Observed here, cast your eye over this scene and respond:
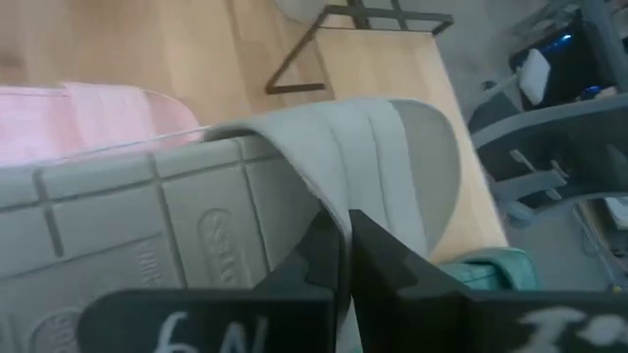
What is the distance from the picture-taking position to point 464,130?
432 millimetres

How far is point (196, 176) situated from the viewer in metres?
0.097

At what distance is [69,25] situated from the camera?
36.1 cm

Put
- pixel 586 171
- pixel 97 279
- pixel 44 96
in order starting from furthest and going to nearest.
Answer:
pixel 586 171 > pixel 44 96 > pixel 97 279

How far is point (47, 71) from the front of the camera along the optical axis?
341mm

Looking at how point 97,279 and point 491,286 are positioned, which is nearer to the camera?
point 97,279

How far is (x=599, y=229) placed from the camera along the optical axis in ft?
8.728

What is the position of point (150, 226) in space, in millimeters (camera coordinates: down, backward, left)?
(13, -91, 47)

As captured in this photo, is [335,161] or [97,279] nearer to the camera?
[97,279]

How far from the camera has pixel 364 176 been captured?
120 mm

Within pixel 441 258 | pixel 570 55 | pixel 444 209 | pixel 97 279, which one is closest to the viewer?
pixel 97 279

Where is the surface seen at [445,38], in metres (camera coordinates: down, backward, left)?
(-0.975, -2.203, -0.913)

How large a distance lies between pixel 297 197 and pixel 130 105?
29.7 cm

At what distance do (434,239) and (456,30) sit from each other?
260.9 cm

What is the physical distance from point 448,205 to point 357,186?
0.060m

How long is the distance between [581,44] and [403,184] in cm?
338.7

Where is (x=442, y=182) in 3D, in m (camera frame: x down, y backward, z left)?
(0.002, -0.149, -0.060)

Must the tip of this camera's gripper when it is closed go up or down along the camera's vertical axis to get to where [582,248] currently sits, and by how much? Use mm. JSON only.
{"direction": "down", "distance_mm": 524}

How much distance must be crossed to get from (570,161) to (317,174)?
1478 millimetres

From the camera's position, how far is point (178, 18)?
1.394ft

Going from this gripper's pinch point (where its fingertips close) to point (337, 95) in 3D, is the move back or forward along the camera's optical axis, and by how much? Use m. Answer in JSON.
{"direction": "forward", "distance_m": 0.234}

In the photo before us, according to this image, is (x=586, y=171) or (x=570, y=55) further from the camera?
(x=570, y=55)

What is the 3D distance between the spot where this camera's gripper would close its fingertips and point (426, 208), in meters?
0.053

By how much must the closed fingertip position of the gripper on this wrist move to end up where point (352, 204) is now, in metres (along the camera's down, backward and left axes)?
(-0.009, -0.005, -0.003)

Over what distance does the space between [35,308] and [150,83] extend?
1.207 feet

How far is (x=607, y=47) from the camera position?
2.466m

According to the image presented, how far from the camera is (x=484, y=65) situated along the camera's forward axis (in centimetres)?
238.9
